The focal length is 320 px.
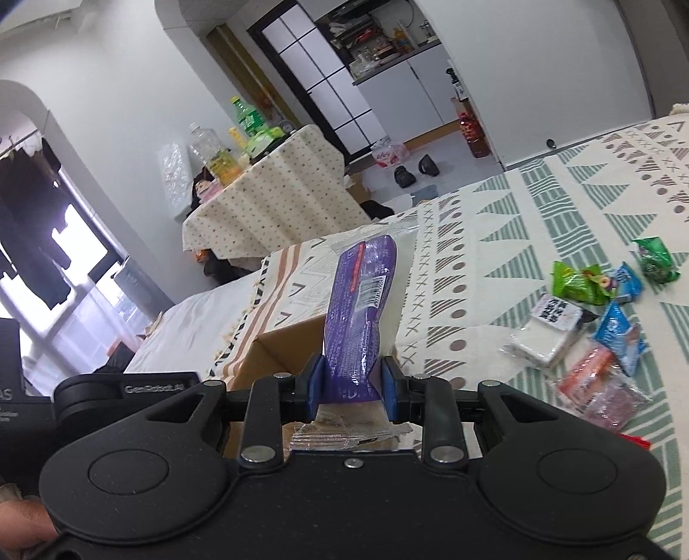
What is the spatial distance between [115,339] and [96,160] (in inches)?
64.14

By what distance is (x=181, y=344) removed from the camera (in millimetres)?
831

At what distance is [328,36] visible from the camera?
2382mm

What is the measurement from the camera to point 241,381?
331 mm

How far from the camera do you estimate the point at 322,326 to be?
0.328m

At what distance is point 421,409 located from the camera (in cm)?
9.0

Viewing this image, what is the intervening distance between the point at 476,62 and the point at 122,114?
1.872 meters

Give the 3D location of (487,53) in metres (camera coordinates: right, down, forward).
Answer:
(0.592, -1.013, 1.059)

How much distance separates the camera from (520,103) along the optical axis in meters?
1.168

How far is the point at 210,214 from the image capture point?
2.820ft

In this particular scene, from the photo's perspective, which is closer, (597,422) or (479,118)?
(597,422)

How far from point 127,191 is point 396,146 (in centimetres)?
193.3

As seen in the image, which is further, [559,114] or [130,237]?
[130,237]

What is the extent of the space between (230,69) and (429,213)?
3.298 meters

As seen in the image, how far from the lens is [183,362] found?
71.9 centimetres

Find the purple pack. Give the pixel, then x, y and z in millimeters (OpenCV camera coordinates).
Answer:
(358, 319), at (2, 16, 140)

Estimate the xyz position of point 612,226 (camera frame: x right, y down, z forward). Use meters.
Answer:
(0.315, -0.069, 0.291)

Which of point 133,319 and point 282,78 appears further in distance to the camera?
point 282,78
